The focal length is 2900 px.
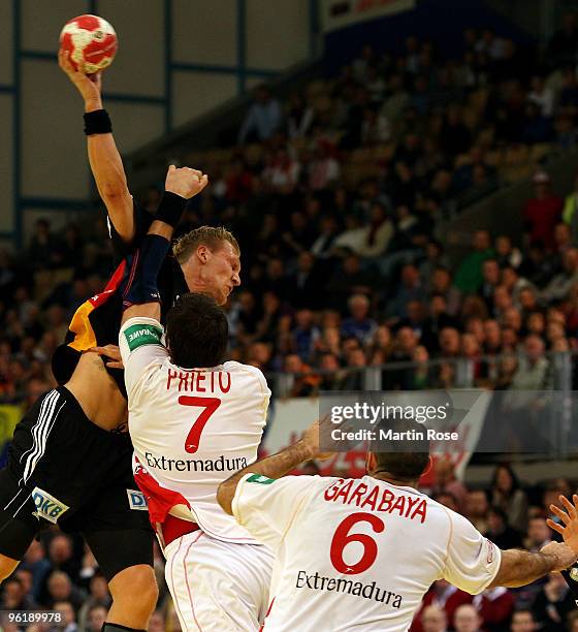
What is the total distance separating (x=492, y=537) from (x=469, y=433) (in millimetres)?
2145

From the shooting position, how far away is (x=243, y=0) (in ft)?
167

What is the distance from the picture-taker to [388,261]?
34.0 meters

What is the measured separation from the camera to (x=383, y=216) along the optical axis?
35.5m

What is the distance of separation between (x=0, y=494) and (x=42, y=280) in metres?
31.5

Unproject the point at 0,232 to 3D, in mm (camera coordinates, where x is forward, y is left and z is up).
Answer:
(47562, 4733, 1363)

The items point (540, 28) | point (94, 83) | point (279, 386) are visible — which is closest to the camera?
point (94, 83)

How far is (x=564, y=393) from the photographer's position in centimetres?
2505

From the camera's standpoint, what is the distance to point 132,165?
4928cm

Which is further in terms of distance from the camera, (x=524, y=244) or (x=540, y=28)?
(x=540, y=28)

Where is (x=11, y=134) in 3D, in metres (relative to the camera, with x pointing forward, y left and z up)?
(47.50, 4.54, 2.97)

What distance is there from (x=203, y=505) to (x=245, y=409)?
1.31 feet

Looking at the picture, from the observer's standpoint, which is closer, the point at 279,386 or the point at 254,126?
the point at 279,386

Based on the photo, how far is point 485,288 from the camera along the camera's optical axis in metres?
29.8

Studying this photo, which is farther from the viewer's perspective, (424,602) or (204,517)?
(424,602)

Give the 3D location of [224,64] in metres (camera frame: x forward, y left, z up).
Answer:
(51.16, 1.14, 4.44)

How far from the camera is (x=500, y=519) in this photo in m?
23.9

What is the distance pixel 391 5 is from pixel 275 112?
8.64ft

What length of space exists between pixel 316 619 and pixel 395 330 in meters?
19.5

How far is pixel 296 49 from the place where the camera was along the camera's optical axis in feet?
171

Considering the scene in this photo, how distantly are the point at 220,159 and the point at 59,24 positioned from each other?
347 cm

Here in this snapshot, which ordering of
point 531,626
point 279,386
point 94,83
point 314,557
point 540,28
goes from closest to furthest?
1. point 314,557
2. point 94,83
3. point 531,626
4. point 279,386
5. point 540,28

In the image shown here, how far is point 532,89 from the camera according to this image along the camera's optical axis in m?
38.7
